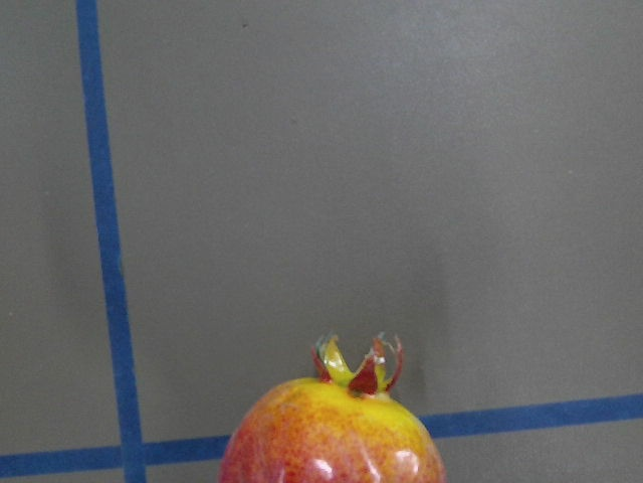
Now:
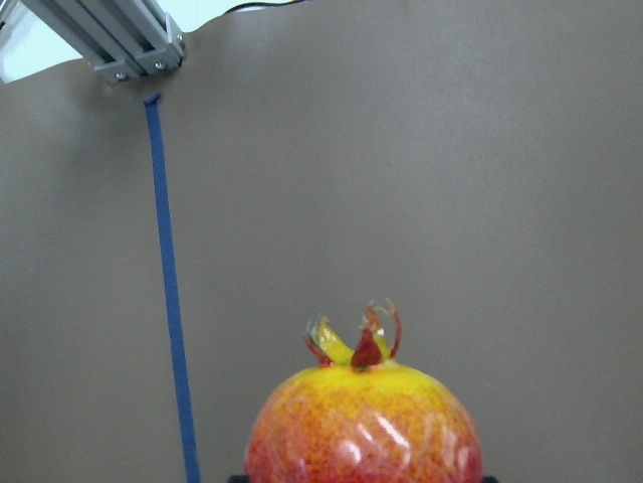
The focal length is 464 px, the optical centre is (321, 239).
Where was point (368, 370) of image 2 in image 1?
moved
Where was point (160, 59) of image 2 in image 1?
out of view
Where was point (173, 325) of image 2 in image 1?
[90, 81]
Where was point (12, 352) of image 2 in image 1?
out of view
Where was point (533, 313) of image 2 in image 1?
[641, 79]
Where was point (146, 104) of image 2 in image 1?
out of view
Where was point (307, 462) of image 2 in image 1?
moved
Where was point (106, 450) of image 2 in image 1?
out of view
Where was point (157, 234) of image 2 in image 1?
out of view
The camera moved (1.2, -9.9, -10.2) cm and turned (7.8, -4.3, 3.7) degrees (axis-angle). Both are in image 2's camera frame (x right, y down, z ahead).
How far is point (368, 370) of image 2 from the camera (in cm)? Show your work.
In image 1: it moved, so can't triangulate
Depth by eye ≈ 14.9 cm
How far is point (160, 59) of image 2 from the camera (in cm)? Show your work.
In image 1: out of view, so can't triangulate
Depth by eye ≈ 35.7 cm
